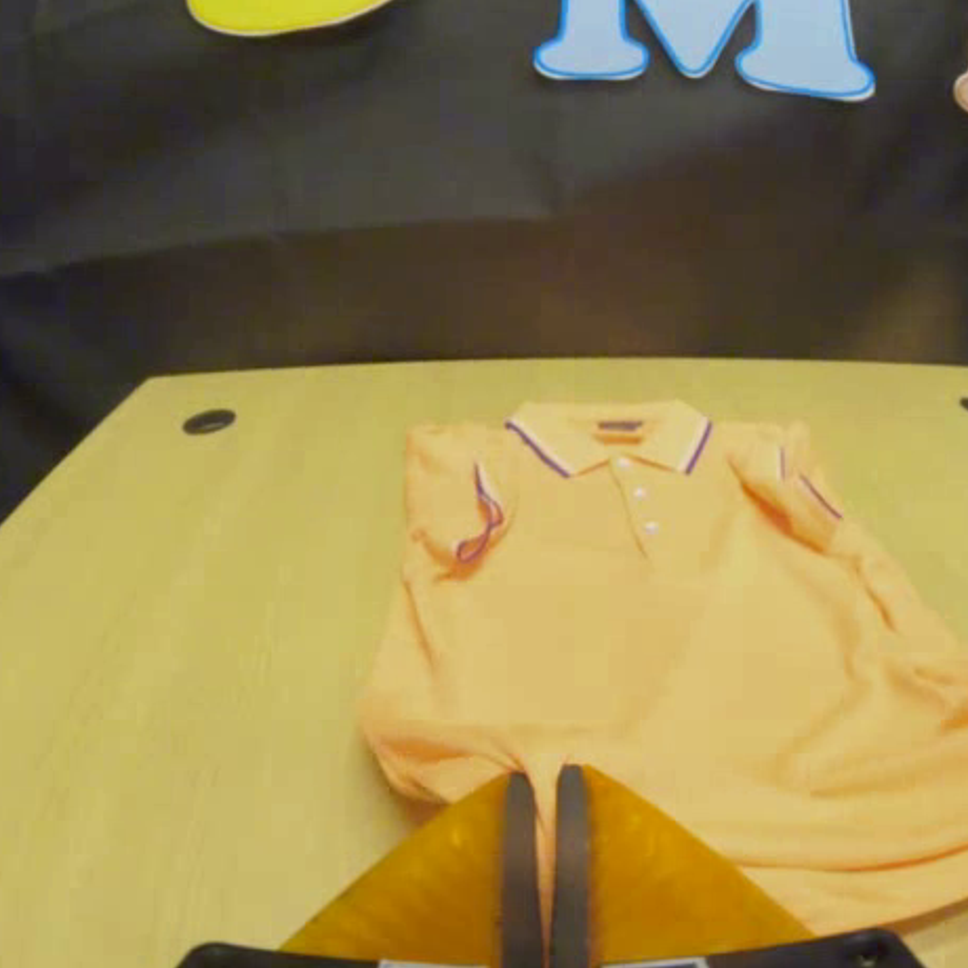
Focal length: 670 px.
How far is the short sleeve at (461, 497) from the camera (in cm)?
52.7
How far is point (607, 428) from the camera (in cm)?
63.2
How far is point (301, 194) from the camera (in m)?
0.705
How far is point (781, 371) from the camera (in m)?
0.795
